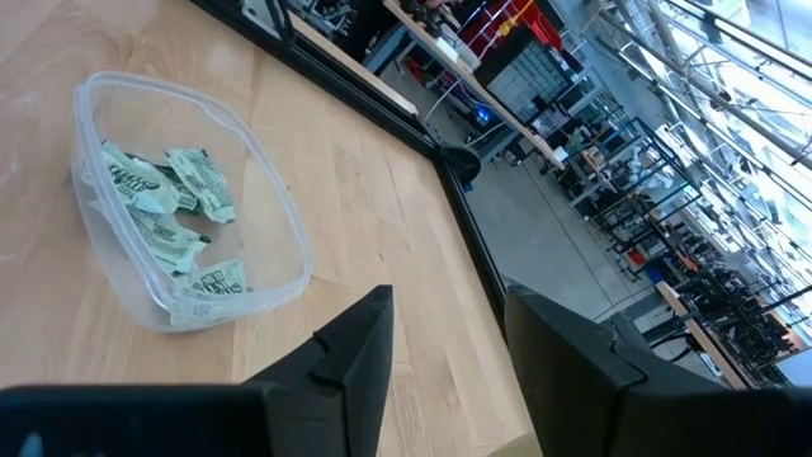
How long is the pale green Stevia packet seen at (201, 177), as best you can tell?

0.057 m, roughly.

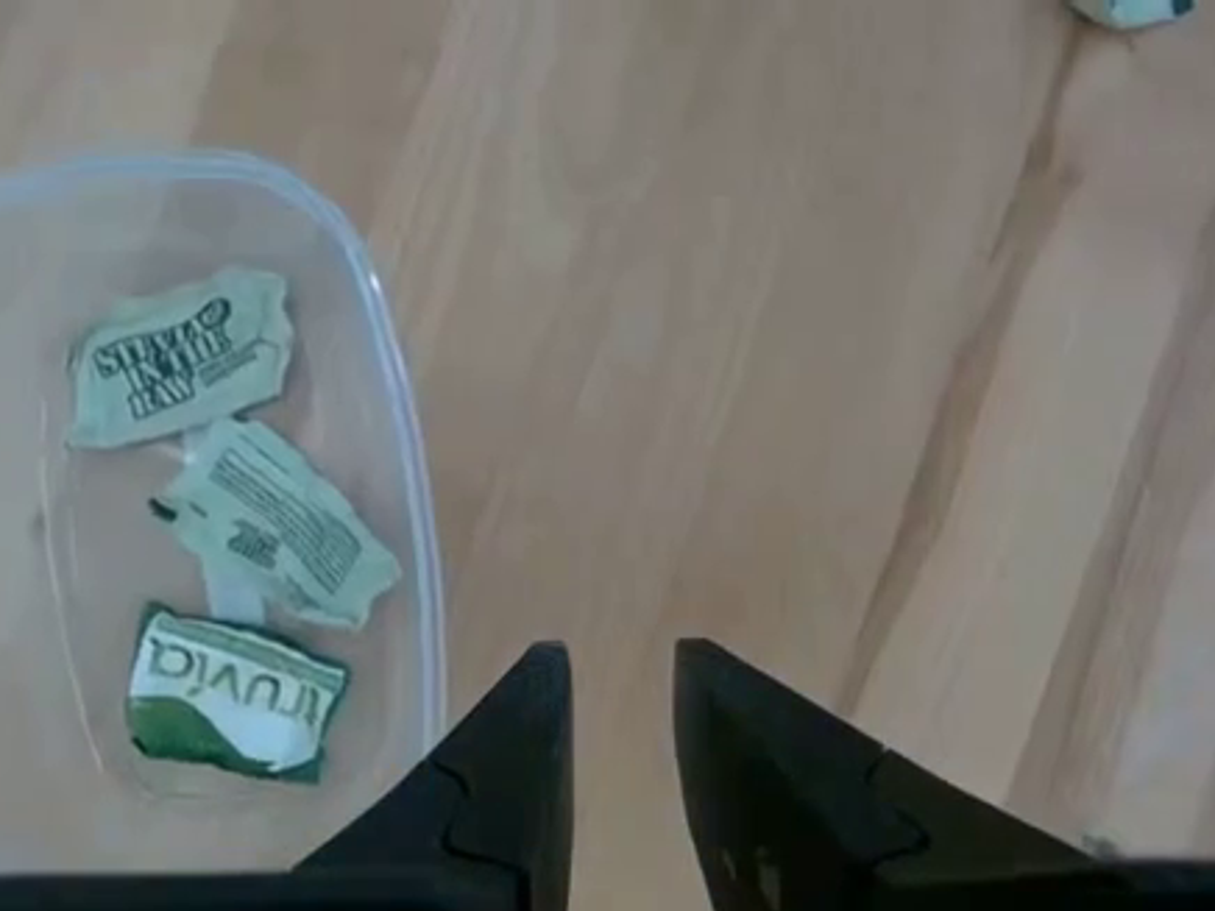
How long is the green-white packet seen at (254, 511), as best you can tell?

0.051 m, roughly.

